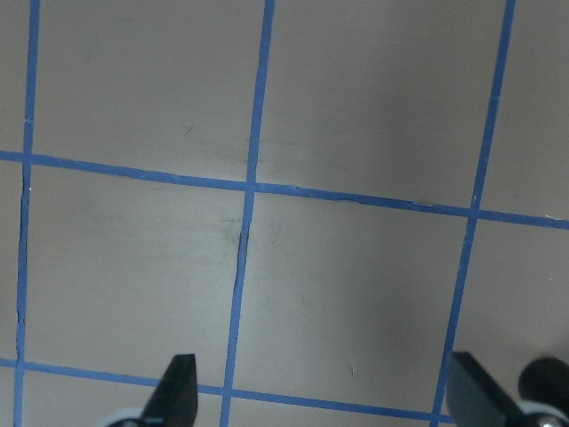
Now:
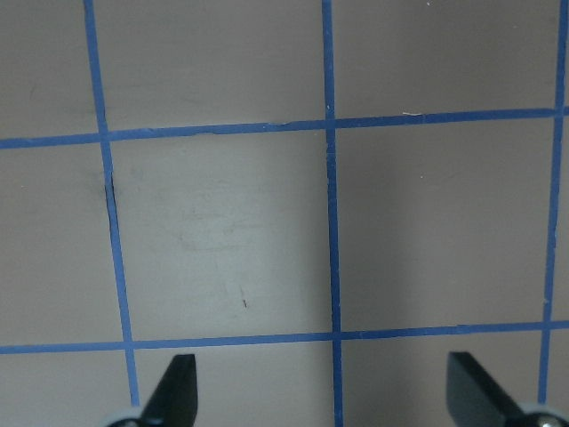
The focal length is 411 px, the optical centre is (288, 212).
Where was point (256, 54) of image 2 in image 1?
[416, 135]
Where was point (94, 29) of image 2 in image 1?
[264, 84]
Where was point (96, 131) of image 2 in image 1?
[244, 180]
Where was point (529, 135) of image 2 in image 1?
out of view
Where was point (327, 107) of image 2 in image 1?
[474, 197]
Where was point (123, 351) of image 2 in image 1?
[220, 397]
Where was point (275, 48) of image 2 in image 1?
[435, 133]
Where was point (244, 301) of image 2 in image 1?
[351, 368]
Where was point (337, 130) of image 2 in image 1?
[479, 220]
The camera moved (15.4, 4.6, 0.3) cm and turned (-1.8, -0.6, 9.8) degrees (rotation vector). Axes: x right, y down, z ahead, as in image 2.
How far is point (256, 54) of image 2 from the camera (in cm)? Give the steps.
Same point in image 1: (416, 135)
Lens distortion: small
Without the rotation = (416, 135) rotated by (1.8, 0.6, -9.8) degrees = (405, 100)
Shift in x = 405 - 256 = 149 px
Pixels from centre = 405 - 288 = 117 px
Depth = (focal length × move right - pixels from centre × move ahead) / shift = (411 × 15.4 - 117 × 0.3) / 149 = (6329.4 - 35.1) / 149 = 6294.3 / 149 = 42.2 cm
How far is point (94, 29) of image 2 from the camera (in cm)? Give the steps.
Same point in image 1: (264, 84)
Lens distortion: small
Without the rotation = (264, 84) rotated by (1.8, 0.6, -9.8) degrees = (245, 76)
Shift in x = 245 - 94 = 151 px
Pixels from centre = 245 - 288 = -43 px
Depth = (focal length × move right - pixels from centre × move ahead) / shift = (411 × 15.4 - (-43) × 0.3) / 151 = (6329.4 - (-12.9)) / 151 = 6342.3 / 151 = 42.0 cm
